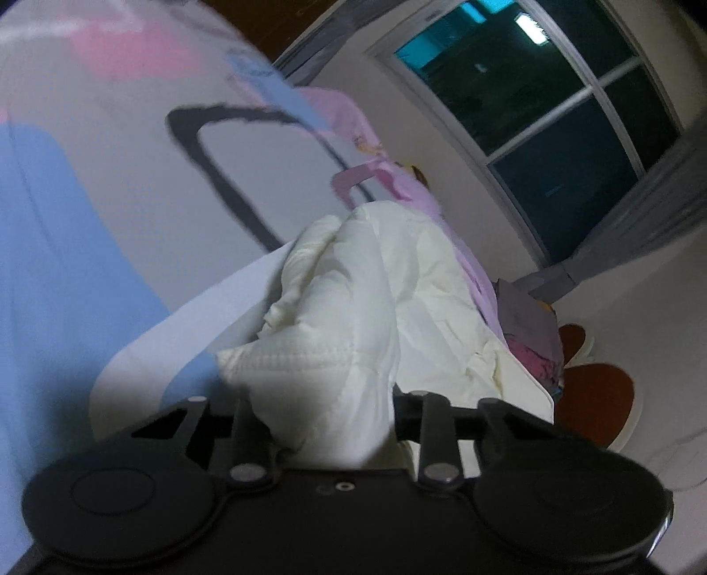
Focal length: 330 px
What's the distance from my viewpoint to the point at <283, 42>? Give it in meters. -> about 1.412m
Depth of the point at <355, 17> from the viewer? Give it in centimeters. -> about 120.9cm
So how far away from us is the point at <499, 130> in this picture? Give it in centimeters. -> about 150.8cm
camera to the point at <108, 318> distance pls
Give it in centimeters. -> about 12.4cm
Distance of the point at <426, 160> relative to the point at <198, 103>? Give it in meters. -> about 1.602m
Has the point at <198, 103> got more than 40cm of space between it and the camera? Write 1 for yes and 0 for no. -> 0
